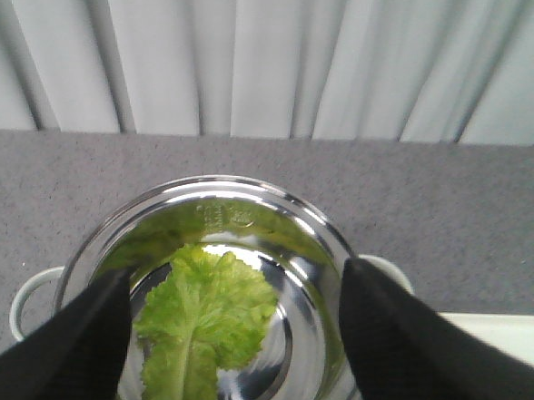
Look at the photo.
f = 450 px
> What is the separation between the fingertips and the lettuce leaf in cm?
28.5 centimeters
